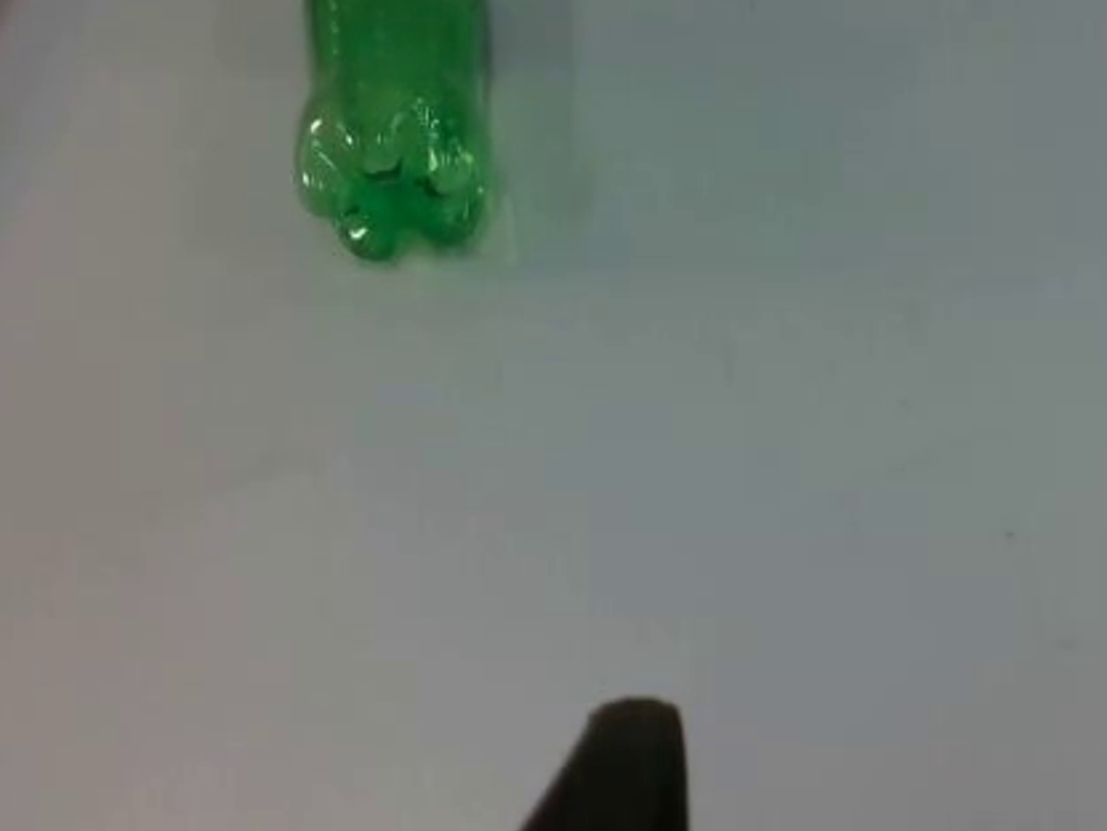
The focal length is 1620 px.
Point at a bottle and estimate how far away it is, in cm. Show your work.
Position in the image: (395, 153)
Edges: (307, 14), (482, 14)
Apparent span = 482 - 307 = 175 px
Actual span ≈ 6.0 cm
Distance = focal length × actual span / apparent span = 1620 × 6.0 / 175 = 55.5 cm
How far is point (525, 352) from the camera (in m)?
0.520
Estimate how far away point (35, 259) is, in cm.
55.5
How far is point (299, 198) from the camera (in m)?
0.569
